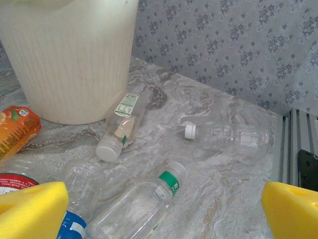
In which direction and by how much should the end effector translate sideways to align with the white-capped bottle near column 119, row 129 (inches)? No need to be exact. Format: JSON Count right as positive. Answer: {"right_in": -3}
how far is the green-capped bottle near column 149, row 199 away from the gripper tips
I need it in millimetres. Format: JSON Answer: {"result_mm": 172}
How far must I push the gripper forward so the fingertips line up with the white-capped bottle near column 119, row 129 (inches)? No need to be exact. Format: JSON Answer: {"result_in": 10}
